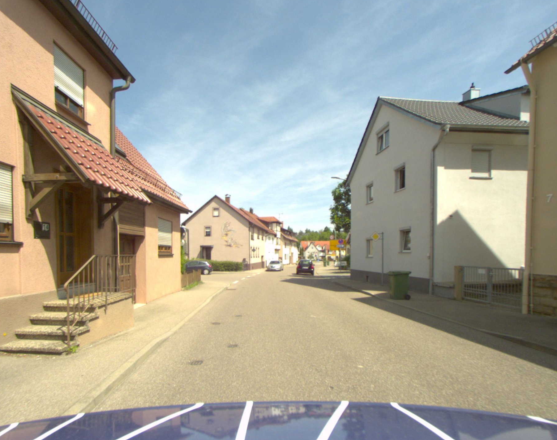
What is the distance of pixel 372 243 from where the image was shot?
55.5 feet

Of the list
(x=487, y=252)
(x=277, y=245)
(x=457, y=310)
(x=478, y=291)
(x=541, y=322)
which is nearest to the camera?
(x=541, y=322)

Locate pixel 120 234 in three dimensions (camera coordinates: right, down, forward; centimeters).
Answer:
(-429, 39, 721)

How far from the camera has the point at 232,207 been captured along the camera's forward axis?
3591 centimetres

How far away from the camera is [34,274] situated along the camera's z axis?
4278 millimetres

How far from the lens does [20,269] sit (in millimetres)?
4035

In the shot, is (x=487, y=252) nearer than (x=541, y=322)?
No

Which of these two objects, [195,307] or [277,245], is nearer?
[195,307]

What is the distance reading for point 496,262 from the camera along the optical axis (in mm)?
12197

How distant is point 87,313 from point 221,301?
264 inches

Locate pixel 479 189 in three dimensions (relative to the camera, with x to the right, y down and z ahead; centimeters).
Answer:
(783, -108, 1237)

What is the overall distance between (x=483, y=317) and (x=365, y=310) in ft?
10.6

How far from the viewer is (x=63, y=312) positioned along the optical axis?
3.83m

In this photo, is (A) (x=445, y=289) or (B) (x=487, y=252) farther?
(B) (x=487, y=252)

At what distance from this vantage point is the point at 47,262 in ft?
15.1

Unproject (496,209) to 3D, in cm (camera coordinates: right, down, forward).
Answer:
(860, -32, 1245)

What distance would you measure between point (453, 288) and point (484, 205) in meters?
3.77

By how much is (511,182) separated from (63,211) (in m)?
15.6

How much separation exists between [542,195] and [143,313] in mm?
11088

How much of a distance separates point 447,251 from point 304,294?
601cm

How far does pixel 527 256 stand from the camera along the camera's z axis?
8.13 metres

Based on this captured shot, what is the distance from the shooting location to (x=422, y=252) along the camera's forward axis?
12.5 m

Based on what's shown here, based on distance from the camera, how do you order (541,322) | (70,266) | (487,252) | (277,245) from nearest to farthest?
1. (70,266)
2. (541,322)
3. (487,252)
4. (277,245)
